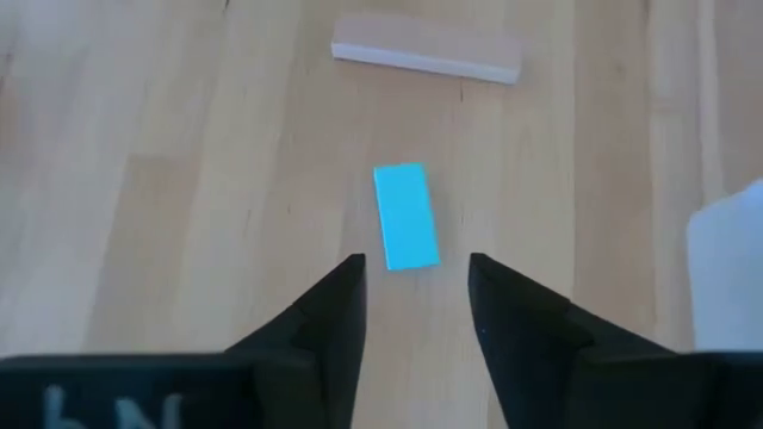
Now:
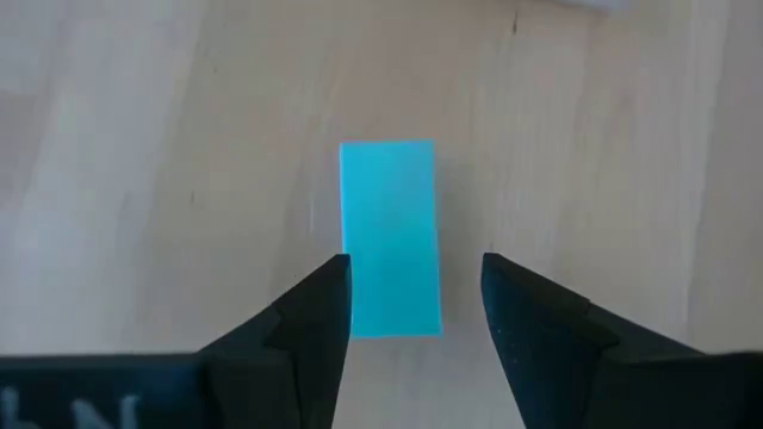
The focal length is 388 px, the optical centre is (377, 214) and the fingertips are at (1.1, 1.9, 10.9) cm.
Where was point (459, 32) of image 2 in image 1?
[431, 101]
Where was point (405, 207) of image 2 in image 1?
[415, 202]
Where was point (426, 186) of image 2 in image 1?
[424, 189]
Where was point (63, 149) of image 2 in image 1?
[209, 185]
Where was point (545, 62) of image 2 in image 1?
[481, 115]
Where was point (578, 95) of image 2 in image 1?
[502, 133]
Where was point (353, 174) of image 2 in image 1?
[384, 185]
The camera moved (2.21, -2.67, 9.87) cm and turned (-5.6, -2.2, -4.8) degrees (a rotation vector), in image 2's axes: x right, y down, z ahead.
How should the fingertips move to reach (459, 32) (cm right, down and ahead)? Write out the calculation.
Same point in image 1: (431, 101)
Lens distortion: small
Without the rotation = (431, 101) rotated by (5.6, 2.2, 4.8) degrees = (460, 63)
Disparity in y = 63 - 32 = 31 px
Pixels from centre = 63 - 214 = -151 px
Depth = (focal length × move down - pixels from centre × move ahead) / disparity = (388 × (-2.67) - (-151) × 9.87) / 31 = (-1035.96 - (-1490.37)) / 31 = 454.41 / 31 = 14.7 cm
Right of the camera = (x - centre x) × depth / focal length = (459 - 377) × 14.7 / 388 = 3.1 cm
Down from the camera = (y - centre y) × depth / focal length = (32 - 214) × 14.7 / 388 = -6.9 cm
Offset = (right, down, depth) - fingertips = (3.1, -6.9, 14.7) - (1.1, 1.9, 10.9) = (2.0, -8.8, 3.8) cm
Would the fingertips close on that exact spot? no
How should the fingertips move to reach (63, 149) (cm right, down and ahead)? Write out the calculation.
Same point in image 1: (209, 185)
Lens distortion: small
Without the rotation = (209, 185) rotated by (5.6, 2.2, 4.8) degrees = (229, 134)
Disparity in x = 229 - 63 = 166 px
Pixels from centre = 229 - 377 = -148 px
Depth = (focal length × move right - pixels from centre × move ahead) / disparity = (388 × 2.21 - (-148) × 9.87) / 166 = (857.48 - (-1460.76)) / 166 = 2318.24 / 166 = 14.0 cm
Right of the camera ≈ -11.5 cm
Down from the camera ≈ -2.4 cm
Offset = (right, down, depth) - fingertips = (-11.5, -2.4, 14.0) - (1.1, 1.9, 10.9) = (-12.6, -4.3, 3.1) cm
Would the fingertips close on that exact spot? no
